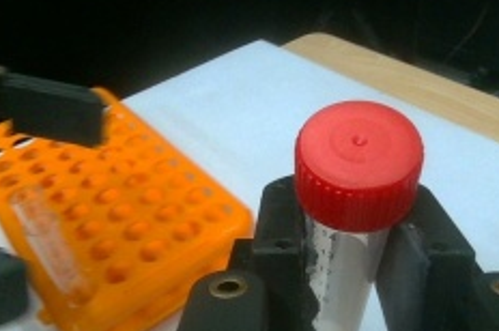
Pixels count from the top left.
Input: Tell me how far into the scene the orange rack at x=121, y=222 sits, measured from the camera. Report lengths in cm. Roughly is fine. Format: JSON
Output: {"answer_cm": 29}
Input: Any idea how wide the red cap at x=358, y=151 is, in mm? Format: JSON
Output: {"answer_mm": 19}
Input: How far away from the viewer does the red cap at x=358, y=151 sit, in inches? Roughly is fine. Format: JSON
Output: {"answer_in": 3}
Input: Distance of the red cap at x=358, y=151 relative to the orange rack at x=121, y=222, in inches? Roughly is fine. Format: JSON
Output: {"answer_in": 10}
